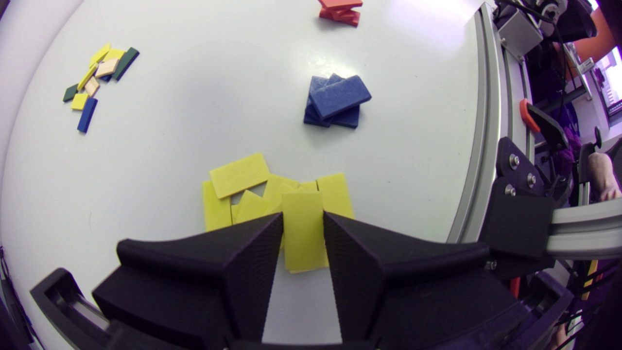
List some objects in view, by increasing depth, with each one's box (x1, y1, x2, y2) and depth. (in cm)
- blue rectangular block: [310, 75, 371, 120]; 15.3 cm
- dark green block: [112, 47, 139, 81]; 17.8 cm

